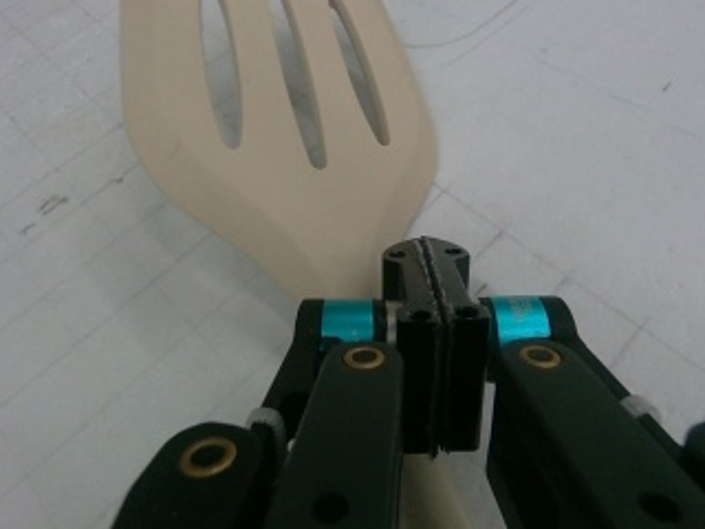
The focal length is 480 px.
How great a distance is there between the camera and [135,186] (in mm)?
144

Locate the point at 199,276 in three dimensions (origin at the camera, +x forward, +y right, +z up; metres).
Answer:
(0.126, -0.040, -0.003)

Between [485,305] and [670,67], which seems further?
[670,67]

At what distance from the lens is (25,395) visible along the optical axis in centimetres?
11.7

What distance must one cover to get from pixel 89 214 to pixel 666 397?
15.4 cm

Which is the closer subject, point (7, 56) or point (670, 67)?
point (670, 67)

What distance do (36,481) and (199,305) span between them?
0.166ft

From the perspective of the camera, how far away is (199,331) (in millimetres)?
119

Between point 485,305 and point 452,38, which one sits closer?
point 485,305

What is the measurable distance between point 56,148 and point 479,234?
0.444 feet

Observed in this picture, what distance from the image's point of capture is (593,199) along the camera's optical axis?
12.1 centimetres

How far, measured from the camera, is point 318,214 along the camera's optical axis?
108mm

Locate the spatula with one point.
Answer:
[280,142]

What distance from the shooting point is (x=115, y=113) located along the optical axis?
0.528 ft

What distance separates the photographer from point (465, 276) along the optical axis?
0.089m

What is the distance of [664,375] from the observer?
99 millimetres

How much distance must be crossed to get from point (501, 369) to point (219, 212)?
2.72 inches

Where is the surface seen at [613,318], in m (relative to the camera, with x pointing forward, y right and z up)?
(0.106, 0.059, -0.012)
